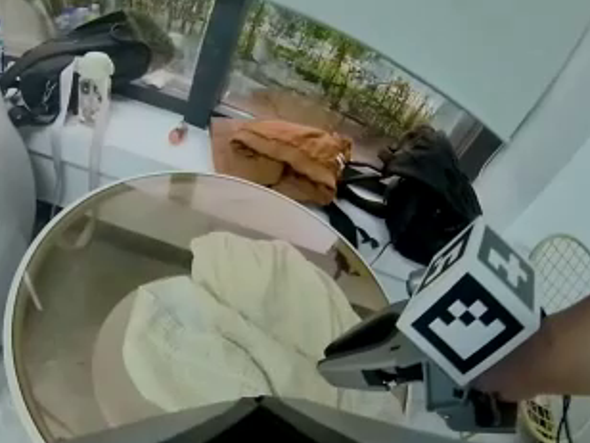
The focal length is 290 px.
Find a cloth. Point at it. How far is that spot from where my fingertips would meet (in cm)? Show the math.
Where the fingertips would meet: at (281, 388), depth: about 11.0 cm
Cloth: at (295, 160), depth: about 70.5 cm
Forward = object depth - fingertip depth = 70.5 - 11.0 = 59.5 cm
Right of the fingertips: about 7.9 cm
Down from the fingertips: about -29.4 cm
Straight-line distance = sqrt(forward^2 + right^2 + down^2) = sqrt(59.5^2 + 7.9^2 + (-29.4)^2) = 66.8 cm
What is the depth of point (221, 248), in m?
0.422
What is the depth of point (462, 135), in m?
0.907
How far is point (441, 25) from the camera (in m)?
0.538
